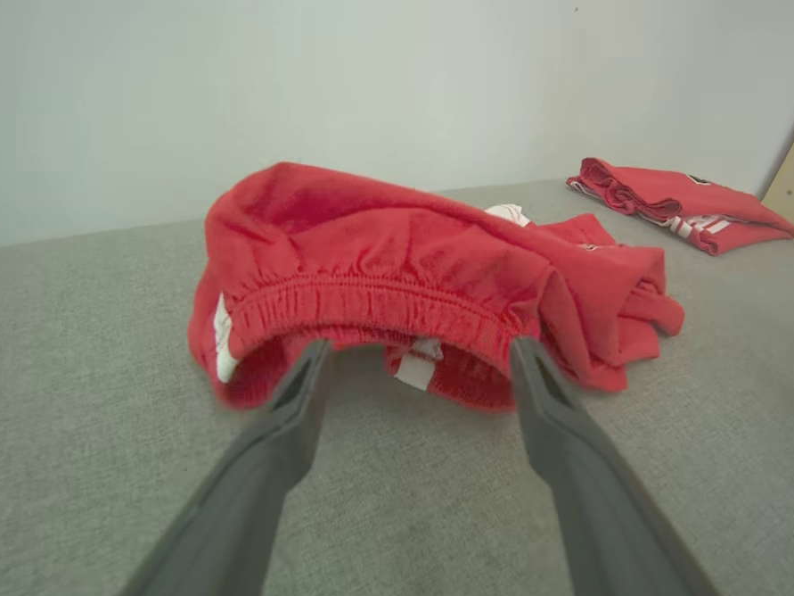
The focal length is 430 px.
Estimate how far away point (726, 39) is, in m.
0.782
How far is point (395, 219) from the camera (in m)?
0.162
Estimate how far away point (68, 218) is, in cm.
43.8
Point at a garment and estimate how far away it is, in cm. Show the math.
Pixel: (718, 217)
Endpoints: (578, 174), (776, 239)
Span in pixels = sqrt((776 - 578)**2 + (239 - 174)**2) = 208 px
Physical span ~ 21.5 cm
Depth = focal length * physical span / span in pixels = 430 * 21.5 / 208 = 44.4 cm
